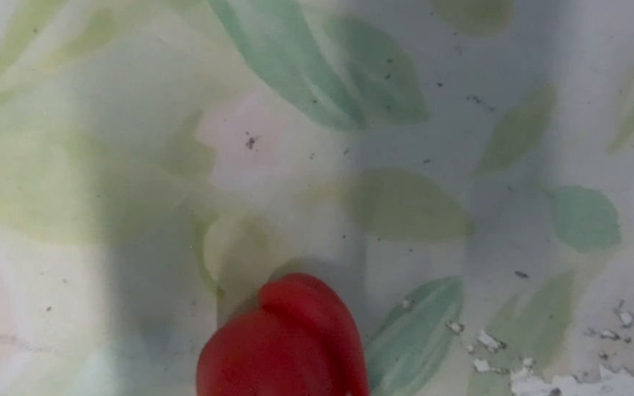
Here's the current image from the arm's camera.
camera depth of pixel (122, 68): 9.7 centimetres
pixel (46, 257) distance from pixel (519, 213): 11.4 centimetres
pixel (519, 213) distance from lens: 13.0 centimetres
depth to pixel (46, 257): 10.3 centimetres
pixel (240, 127) depth from viewpoint: 10.6 centimetres
direct distance pixel (122, 68)–pixel (257, 294): 5.7 centimetres
depth of pixel (257, 294): 11.8 centimetres
pixel (126, 332) depth (from camera): 11.2 centimetres
